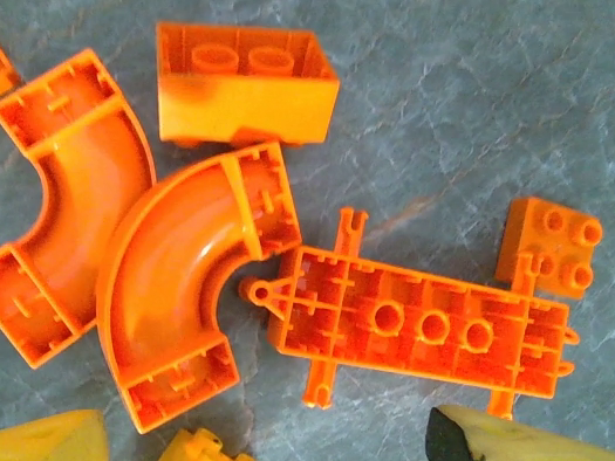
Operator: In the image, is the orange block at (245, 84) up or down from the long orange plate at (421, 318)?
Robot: Up
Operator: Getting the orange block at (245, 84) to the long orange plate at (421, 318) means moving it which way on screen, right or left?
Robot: Right
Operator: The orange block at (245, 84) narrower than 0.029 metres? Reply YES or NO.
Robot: NO
